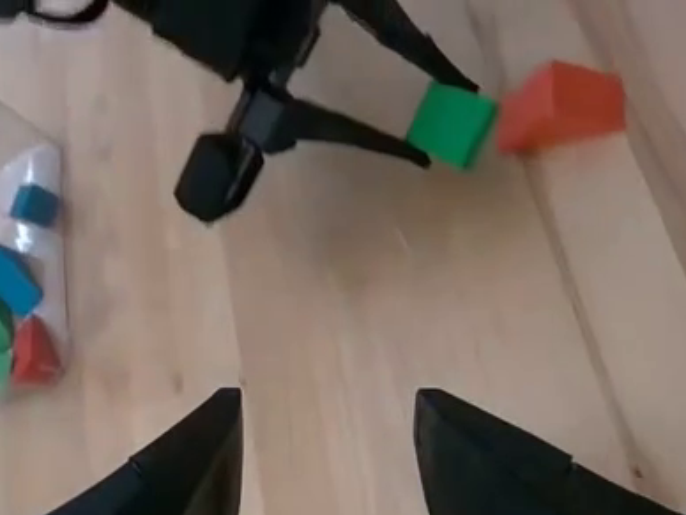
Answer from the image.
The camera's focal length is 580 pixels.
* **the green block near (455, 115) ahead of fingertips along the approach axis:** 17.3 cm
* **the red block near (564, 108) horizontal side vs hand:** right
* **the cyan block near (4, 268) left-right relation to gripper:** left
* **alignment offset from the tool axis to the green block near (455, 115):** right 7.0 cm; up 5.6 cm
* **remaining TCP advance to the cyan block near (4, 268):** 36.7 cm
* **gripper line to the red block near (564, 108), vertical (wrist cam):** up 6.0 cm
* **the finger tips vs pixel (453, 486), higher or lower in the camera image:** higher
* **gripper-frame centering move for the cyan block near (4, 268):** left 23.6 cm; down 6.2 cm
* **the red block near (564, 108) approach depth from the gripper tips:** 19.1 cm
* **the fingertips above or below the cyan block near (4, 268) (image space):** below
